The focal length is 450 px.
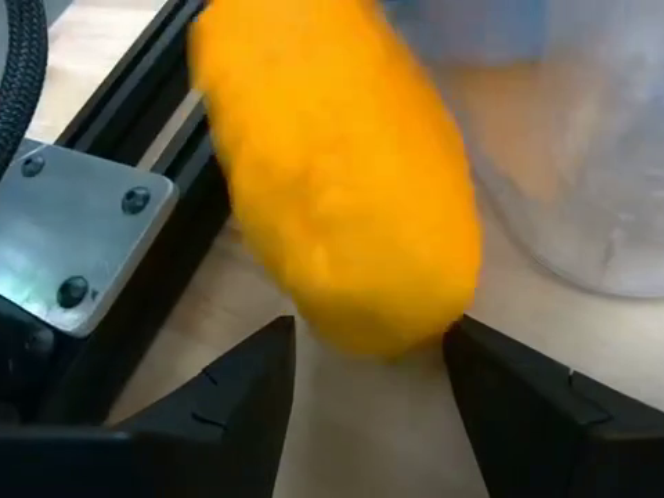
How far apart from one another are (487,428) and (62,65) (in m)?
0.263

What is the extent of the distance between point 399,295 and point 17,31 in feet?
0.320

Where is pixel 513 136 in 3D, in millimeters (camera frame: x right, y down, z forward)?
(54, -34, 133)

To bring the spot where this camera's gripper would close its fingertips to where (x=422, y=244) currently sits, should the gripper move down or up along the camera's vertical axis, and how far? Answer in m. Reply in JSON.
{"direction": "up", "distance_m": 0.021}

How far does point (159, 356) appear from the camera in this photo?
13.5 cm

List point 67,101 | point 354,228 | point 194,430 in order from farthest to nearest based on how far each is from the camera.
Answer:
point 67,101 → point 354,228 → point 194,430

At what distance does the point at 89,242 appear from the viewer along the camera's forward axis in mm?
128

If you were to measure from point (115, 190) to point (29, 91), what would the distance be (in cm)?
4.2

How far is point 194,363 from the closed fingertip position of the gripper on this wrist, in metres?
0.057

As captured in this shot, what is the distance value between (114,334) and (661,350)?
13.6 cm

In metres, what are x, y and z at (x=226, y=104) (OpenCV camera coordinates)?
(-0.023, -0.031, 0.095)

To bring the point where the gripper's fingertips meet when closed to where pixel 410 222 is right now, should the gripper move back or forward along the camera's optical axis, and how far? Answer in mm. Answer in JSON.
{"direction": "back", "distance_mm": 22}

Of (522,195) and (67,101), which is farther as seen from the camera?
(67,101)

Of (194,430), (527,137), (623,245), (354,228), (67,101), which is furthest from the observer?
(67,101)

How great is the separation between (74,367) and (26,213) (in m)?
0.059

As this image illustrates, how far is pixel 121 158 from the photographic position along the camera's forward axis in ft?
0.554

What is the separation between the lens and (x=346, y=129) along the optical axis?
0.297ft

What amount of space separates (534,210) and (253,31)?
8.4 cm

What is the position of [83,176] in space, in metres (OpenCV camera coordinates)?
(-0.079, -0.023, 0.143)

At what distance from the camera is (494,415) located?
3.20 inches

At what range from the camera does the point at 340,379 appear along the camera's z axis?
0.379 feet

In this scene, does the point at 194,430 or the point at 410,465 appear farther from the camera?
the point at 410,465

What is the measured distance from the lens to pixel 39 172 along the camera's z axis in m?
0.152

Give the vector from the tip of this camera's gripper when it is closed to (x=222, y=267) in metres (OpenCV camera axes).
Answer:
(-0.046, -0.014, 0.033)

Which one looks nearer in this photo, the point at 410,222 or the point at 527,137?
the point at 410,222

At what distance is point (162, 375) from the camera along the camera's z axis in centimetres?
13.2

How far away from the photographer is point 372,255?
3.39 inches
